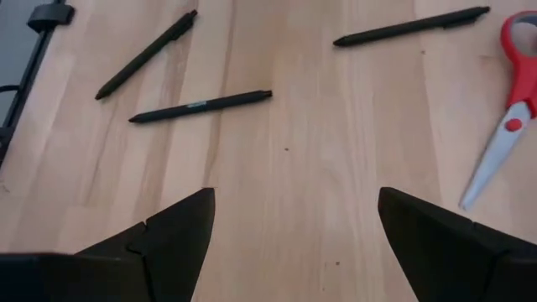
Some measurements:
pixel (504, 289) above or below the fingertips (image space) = below
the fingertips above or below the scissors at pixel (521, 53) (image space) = below
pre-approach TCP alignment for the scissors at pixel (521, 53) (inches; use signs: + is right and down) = (+8, -2)
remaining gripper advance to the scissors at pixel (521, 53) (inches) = 6
